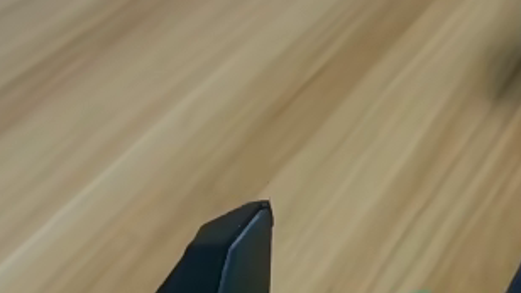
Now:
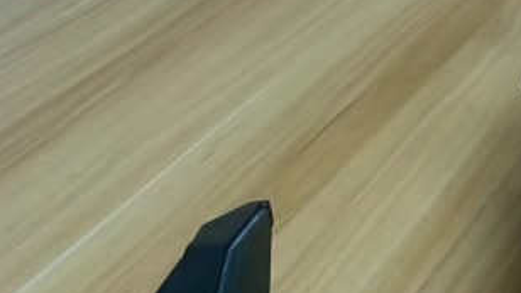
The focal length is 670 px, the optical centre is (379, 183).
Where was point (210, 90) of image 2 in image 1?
[179, 62]
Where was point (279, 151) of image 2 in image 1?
[254, 117]
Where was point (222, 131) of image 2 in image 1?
[195, 100]
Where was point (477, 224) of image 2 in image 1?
[452, 175]
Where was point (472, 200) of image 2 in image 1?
[445, 153]
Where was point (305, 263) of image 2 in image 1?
[290, 219]
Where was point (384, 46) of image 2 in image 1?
[347, 15]
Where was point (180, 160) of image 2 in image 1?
[155, 129]
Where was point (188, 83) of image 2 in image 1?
[156, 57]
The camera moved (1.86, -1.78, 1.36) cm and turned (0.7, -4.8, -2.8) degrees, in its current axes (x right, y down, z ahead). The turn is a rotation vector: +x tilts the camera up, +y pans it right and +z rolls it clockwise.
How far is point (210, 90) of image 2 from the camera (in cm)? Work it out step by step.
In image 1: (179, 62)
Lens distortion: small
With the camera's turn undone = (179, 62) rotated by (-0.7, 4.8, 2.8) degrees = (245, 65)
Shift in x = 245 − 210 = 35 px
Pixels from centre = 245 − 379 = -134 px
Depth = (focal length × move right − pixels from centre × move ahead) ÷ shift = (670 × 1.86 − (-134) × 1.36) ÷ 35 = (1246.2 − (-182.24)) ÷ 35 = 1428.44 ÷ 35 = 40.8 cm
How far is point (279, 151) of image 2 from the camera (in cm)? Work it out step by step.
In image 1: (254, 117)
Lens distortion: small
With the camera's turn undone = (254, 117) rotated by (-0.7, 4.8, 2.8) degrees = (315, 121)
Shift in x = 315 − 279 = 36 px
Pixels from centre = 315 − 379 = -64 px
Depth = (focal length × move right − pixels from centre × move ahead) ÷ shift = (670 × 1.86 − (-64) × 1.36) ÷ 36 = (1246.2 − (-87.04)) ÷ 36 = 1333.24 ÷ 36 = 37.0 cm
